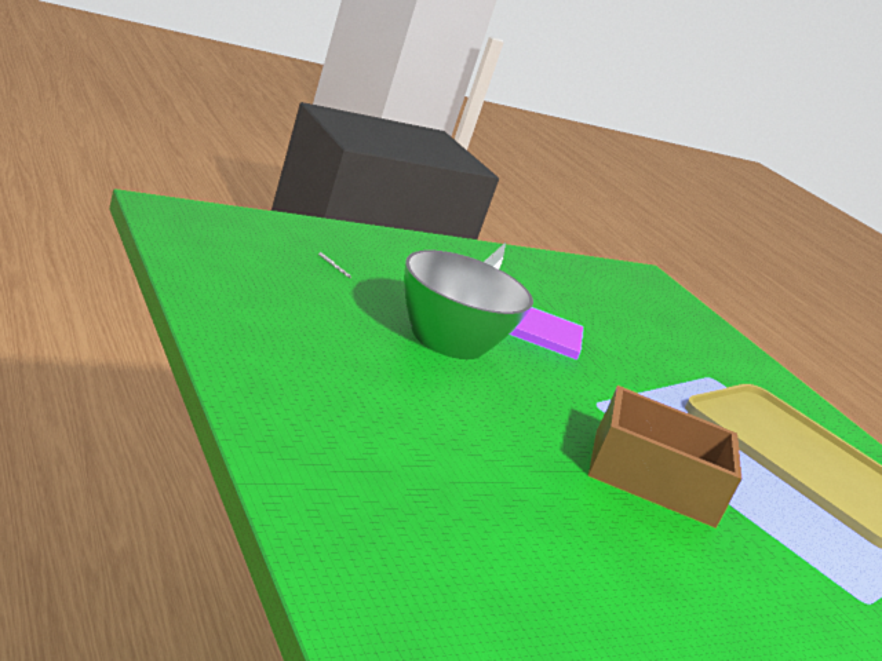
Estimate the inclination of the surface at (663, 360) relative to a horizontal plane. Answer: 0°.
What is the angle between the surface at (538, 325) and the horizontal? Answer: 0°.
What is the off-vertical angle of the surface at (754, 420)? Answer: 90°.
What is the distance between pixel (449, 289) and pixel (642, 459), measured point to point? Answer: 0.331 metres.
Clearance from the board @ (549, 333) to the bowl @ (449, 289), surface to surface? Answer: 0.035 metres.
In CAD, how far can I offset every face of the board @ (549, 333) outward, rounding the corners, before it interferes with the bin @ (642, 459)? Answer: 0.166 metres.
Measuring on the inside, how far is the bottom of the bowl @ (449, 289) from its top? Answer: 0.068 metres.
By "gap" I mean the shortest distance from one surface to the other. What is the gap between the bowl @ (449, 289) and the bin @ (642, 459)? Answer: 0.126 metres.
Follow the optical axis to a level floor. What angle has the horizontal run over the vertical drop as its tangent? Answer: 66°.
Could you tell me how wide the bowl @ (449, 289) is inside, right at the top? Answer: 0.137 metres.
